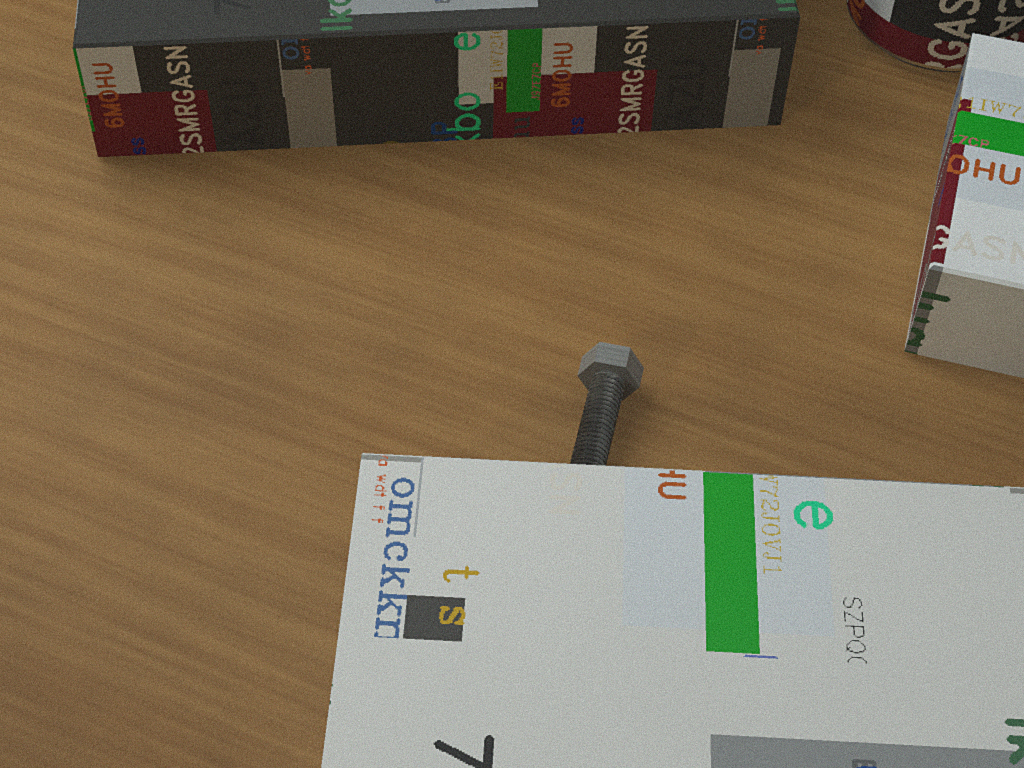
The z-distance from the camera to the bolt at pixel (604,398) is 39.6 cm.
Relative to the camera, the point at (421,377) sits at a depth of 41.1 cm.
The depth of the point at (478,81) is 44.3 cm.
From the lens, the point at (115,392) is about 40.7 cm away.
